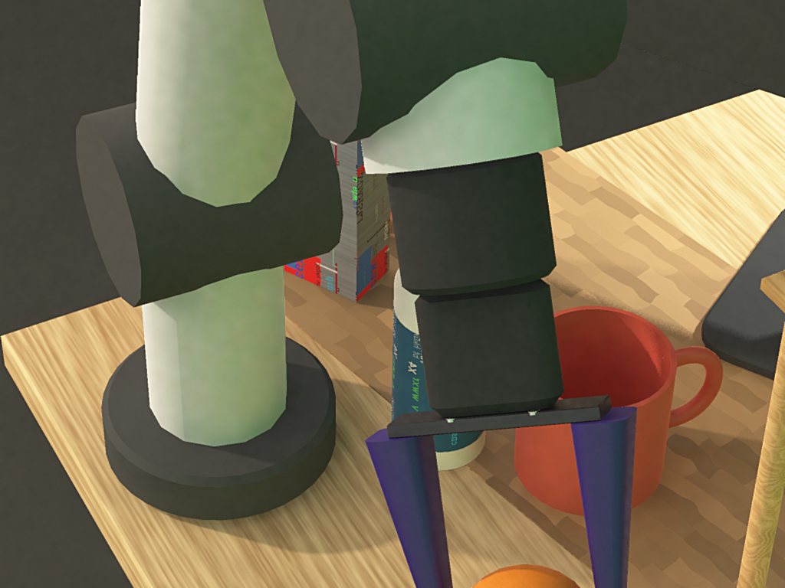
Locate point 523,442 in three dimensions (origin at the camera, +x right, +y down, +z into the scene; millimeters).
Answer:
(75, 84, 1255)

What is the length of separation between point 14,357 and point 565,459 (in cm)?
35.4

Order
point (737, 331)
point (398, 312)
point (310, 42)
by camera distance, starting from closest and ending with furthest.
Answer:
point (310, 42), point (398, 312), point (737, 331)

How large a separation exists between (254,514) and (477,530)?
0.415ft

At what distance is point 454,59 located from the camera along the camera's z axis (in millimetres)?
826

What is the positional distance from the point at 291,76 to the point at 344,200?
45.4 centimetres

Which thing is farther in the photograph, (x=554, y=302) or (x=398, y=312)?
(x=554, y=302)

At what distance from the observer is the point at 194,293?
1.173 m

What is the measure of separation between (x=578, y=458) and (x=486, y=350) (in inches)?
2.20

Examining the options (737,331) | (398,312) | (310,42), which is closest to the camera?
(310,42)

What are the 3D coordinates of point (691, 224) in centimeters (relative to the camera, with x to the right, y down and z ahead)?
(19.7, -4.6, 145.6)

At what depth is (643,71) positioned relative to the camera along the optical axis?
9.214ft

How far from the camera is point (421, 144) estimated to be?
838mm

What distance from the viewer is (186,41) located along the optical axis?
1024 mm

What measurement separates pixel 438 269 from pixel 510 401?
62 mm

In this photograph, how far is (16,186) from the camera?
8.580 feet

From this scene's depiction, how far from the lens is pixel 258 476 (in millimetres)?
1234

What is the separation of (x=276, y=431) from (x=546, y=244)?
16.67 inches

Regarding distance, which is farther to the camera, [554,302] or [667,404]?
[554,302]

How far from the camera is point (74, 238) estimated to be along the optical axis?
2.545m

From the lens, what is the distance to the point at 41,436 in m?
2.305

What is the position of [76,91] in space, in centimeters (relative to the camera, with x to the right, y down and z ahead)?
(-39.5, -25.3, 275.8)

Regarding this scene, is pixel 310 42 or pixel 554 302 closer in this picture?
pixel 310 42
